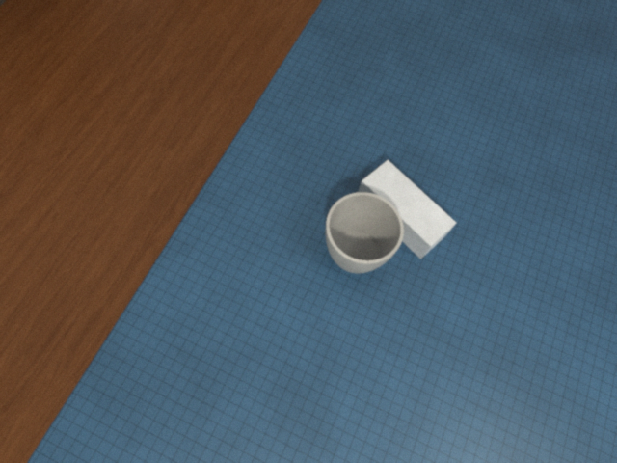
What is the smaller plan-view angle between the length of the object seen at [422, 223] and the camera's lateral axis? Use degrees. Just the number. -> 48
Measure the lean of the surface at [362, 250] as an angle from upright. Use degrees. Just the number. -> 90
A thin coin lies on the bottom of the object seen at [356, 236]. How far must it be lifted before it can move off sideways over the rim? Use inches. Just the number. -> 2.3
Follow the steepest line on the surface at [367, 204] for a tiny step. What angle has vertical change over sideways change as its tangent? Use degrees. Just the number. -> 84
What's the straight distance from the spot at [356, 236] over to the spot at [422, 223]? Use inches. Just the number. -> 2.7
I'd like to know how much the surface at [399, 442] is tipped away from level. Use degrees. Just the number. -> 0
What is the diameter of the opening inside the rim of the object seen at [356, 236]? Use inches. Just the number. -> 2.5
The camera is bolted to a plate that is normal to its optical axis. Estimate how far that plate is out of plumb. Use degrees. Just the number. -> 67
